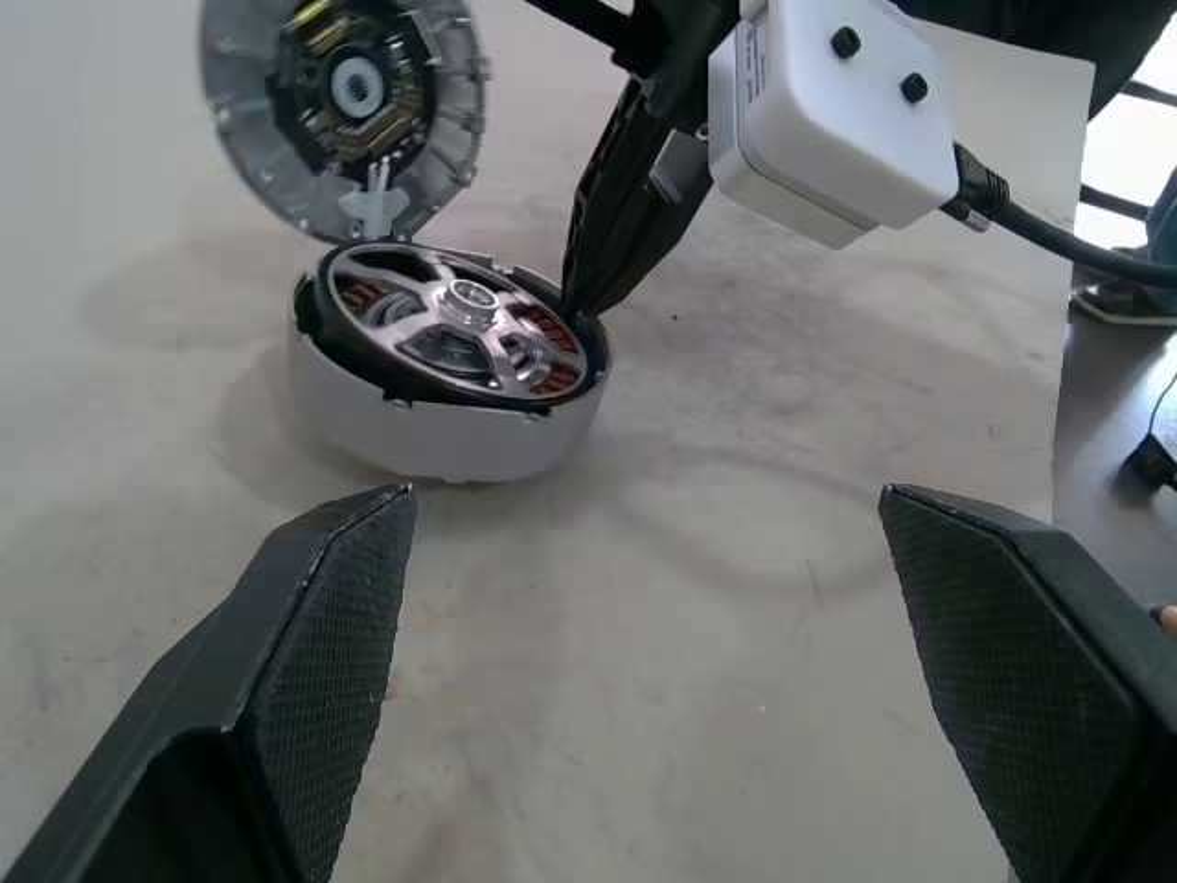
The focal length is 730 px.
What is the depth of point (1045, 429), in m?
0.270
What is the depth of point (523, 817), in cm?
16.0
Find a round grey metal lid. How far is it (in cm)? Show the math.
Position in the image: (350, 102)
Edges: (216, 121), (484, 121)
Size in the image = 484 − 216 = 268 px
Actual size ≈ 7.4 cm
Depth = focal length × actual size / size in the image = 730 × 7.4 / 268 = 20.2 cm
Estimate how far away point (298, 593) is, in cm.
6.8
